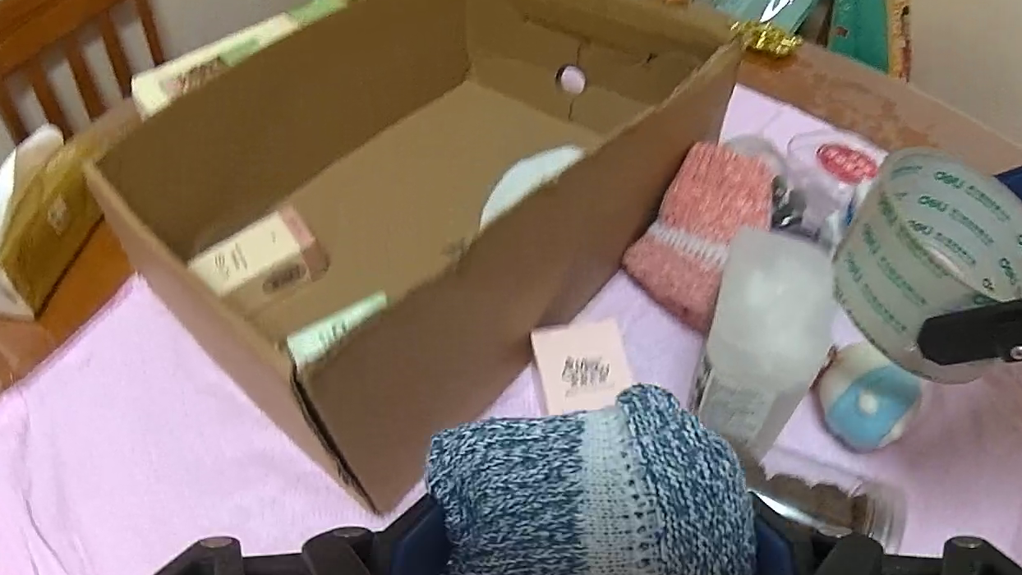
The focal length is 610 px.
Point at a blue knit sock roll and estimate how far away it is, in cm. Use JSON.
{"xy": [594, 527], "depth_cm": 11.8}
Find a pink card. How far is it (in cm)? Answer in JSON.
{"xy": [577, 371], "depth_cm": 25.7}
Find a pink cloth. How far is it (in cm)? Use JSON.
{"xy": [109, 445], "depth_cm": 24.5}
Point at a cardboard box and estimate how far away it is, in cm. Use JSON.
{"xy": [405, 330], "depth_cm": 18.5}
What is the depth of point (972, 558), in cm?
8.2
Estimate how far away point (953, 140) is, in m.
0.470
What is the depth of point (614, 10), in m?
0.336
